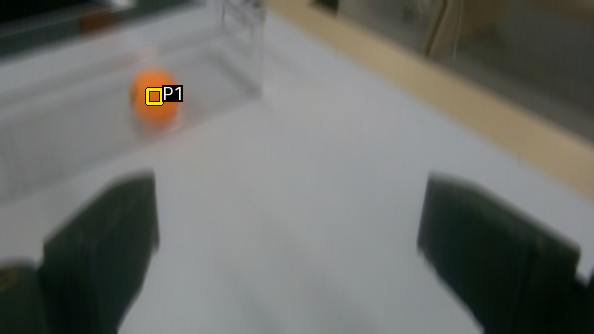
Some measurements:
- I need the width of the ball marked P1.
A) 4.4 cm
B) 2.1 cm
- A)
